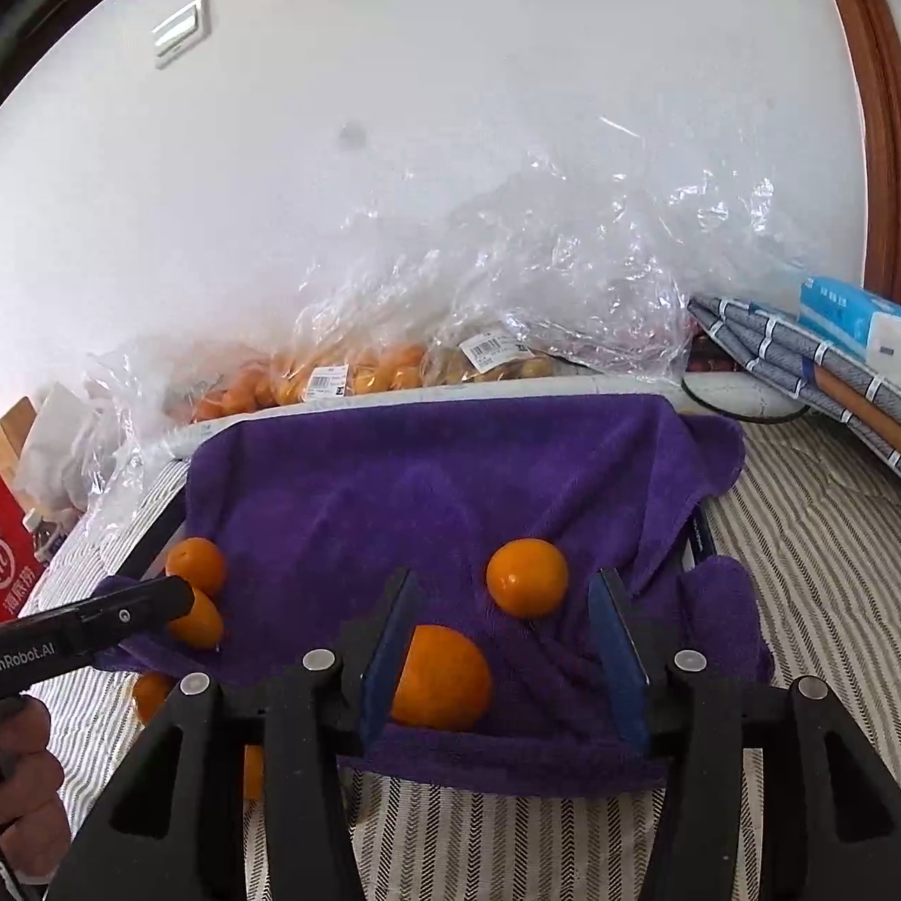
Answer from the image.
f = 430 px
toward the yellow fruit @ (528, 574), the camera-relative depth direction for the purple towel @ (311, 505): closer
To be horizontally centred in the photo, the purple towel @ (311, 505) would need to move right.
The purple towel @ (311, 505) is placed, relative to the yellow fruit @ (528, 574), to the left in this shot.
